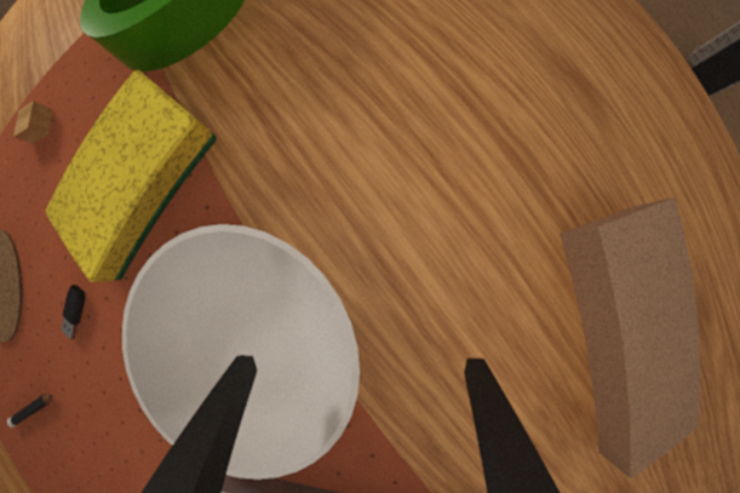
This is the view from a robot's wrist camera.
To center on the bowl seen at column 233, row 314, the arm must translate left.
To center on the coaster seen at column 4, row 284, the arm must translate left.
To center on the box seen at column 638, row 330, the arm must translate right.
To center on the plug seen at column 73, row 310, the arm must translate left.
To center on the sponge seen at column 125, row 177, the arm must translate left.
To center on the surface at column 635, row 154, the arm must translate right.
